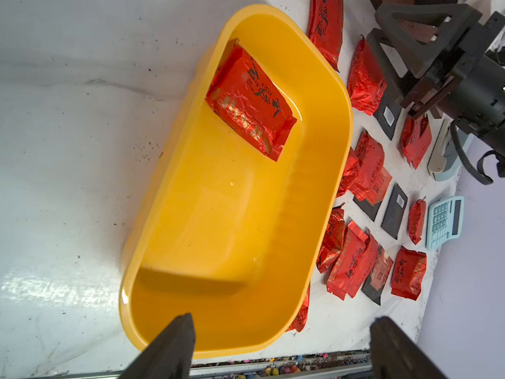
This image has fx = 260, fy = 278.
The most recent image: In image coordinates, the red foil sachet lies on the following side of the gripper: right.
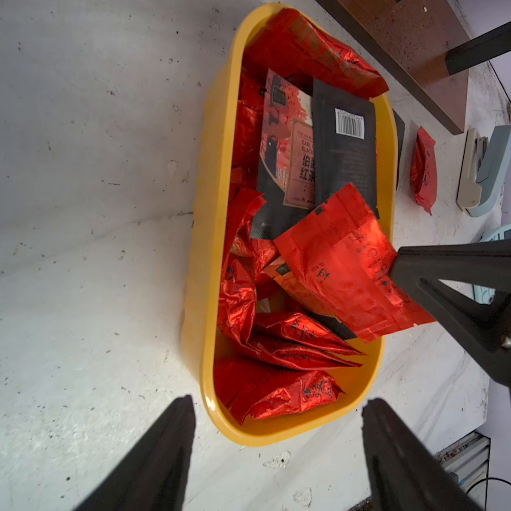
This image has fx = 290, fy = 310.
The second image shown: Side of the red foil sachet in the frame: right.
